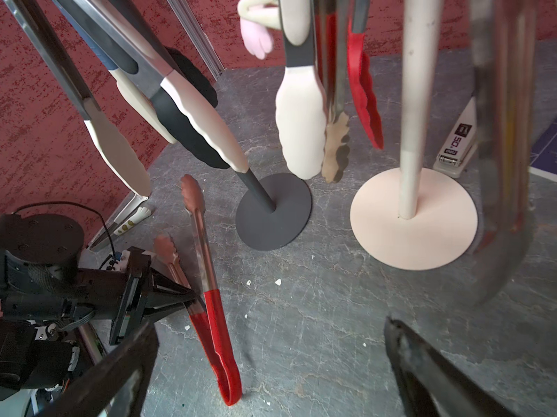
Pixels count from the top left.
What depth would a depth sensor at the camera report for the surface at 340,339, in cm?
27.8 cm
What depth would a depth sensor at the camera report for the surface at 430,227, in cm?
29.4 cm
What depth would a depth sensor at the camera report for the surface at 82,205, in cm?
61.3 cm
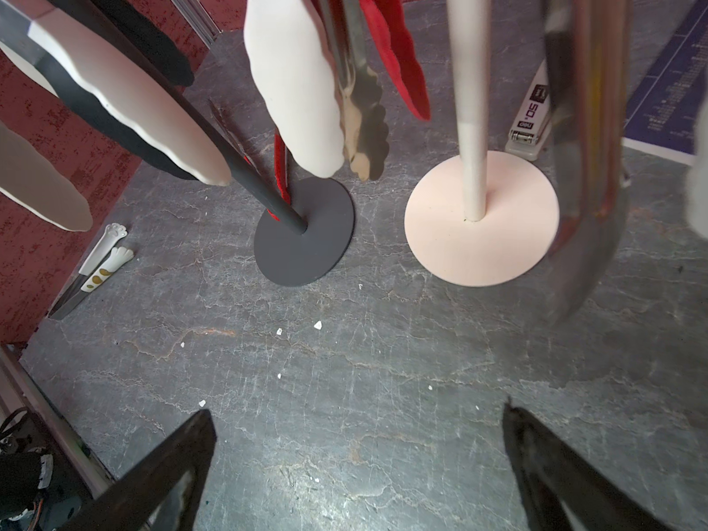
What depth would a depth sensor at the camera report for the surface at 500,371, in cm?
24.5 cm
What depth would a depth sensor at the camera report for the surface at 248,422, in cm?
31.2 cm
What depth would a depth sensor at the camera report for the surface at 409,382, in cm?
26.8 cm
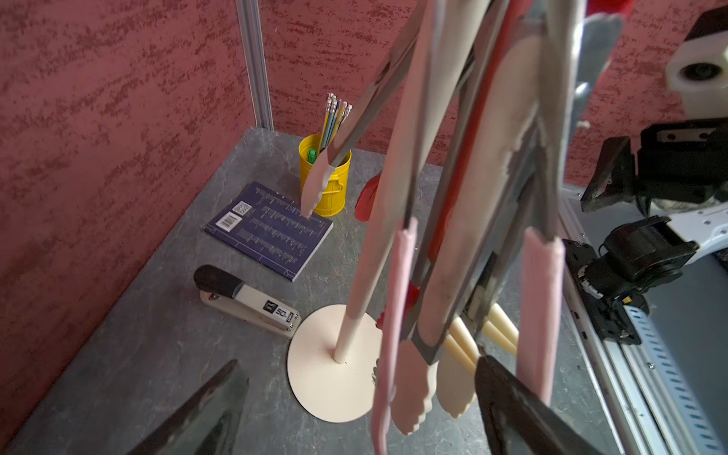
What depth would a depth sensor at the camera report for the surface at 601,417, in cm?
35.6 cm
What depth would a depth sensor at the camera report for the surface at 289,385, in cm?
32.7 cm
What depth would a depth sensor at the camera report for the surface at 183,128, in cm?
42.3 cm
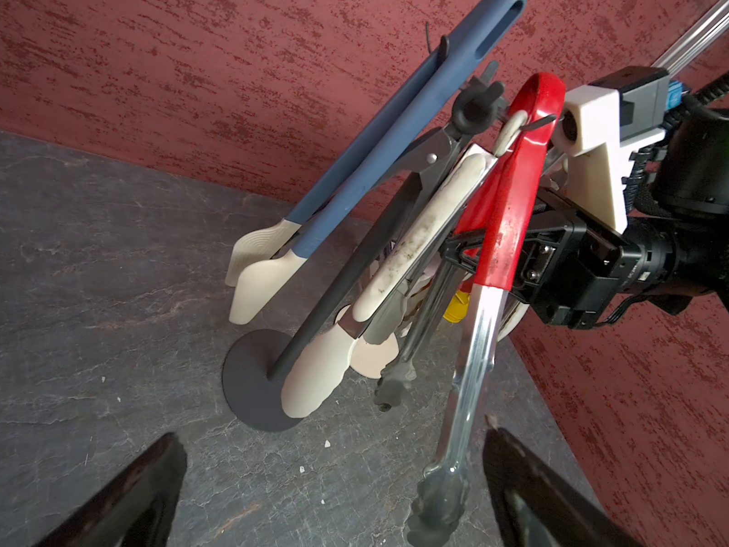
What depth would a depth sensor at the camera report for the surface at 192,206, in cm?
52.7 cm
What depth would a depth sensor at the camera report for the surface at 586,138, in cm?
19.5 cm
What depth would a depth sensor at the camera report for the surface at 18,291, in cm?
32.1 cm
